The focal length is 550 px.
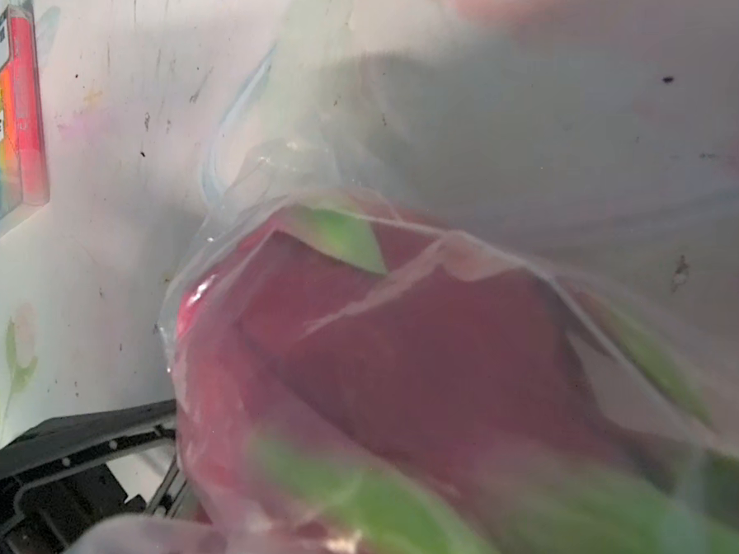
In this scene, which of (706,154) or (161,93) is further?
(161,93)

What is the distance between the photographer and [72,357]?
334 millimetres

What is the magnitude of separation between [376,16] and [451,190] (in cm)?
6.8

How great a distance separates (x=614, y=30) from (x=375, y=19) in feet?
0.264

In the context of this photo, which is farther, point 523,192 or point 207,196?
point 207,196

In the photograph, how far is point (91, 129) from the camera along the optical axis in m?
0.319

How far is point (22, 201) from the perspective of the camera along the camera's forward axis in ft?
1.136

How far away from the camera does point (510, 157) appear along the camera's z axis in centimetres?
17.6

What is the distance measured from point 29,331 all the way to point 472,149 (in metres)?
0.344

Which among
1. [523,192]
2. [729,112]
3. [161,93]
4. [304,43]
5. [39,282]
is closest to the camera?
[729,112]

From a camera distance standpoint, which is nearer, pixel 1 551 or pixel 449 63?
pixel 1 551

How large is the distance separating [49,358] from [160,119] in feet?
0.603

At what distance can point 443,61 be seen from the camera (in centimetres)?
18.8

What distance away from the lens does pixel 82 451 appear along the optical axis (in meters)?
0.154

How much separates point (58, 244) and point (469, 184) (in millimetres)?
286

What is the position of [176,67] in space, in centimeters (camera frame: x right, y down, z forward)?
(-9.9, -10.0, 27.0)

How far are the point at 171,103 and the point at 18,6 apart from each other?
7.74 inches

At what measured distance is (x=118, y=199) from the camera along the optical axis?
0.302m

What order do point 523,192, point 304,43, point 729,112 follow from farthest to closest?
1. point 304,43
2. point 523,192
3. point 729,112

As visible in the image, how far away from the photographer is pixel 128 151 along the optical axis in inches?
11.67

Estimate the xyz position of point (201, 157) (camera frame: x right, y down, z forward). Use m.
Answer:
(-0.082, -0.054, 0.260)

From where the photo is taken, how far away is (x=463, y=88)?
18.4 cm

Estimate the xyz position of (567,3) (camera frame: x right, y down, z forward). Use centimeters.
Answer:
(5.5, -7.3, 16.6)
